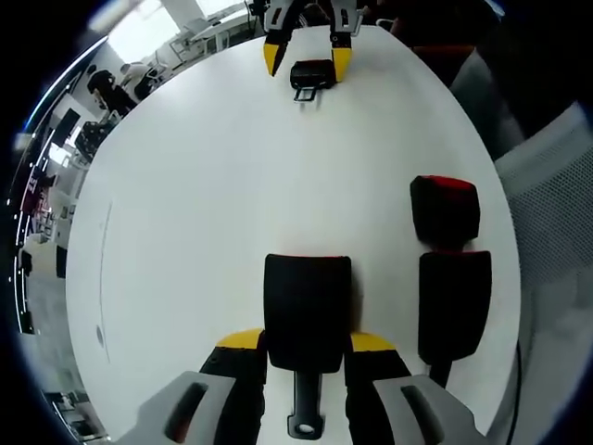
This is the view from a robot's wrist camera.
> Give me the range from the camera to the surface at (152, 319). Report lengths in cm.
16.4
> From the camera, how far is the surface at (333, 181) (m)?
0.160
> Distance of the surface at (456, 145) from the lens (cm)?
14.6
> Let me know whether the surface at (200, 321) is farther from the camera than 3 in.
Yes.
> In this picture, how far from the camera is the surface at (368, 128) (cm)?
16.7
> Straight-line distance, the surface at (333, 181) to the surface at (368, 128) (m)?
0.073
